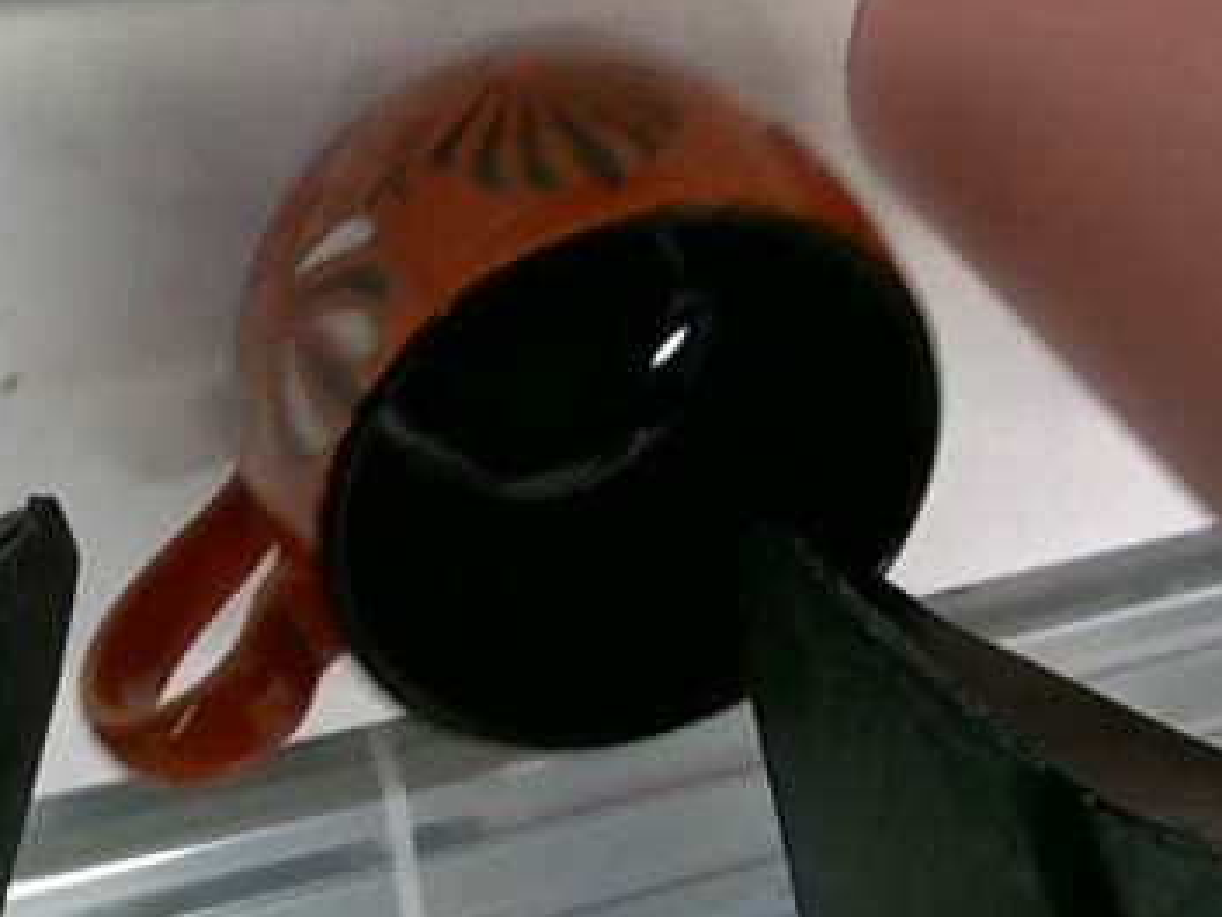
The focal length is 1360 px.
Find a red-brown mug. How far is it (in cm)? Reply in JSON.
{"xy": [574, 317], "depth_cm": 18.4}
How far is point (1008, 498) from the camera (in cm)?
24.9
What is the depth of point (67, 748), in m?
0.220
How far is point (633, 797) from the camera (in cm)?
25.9
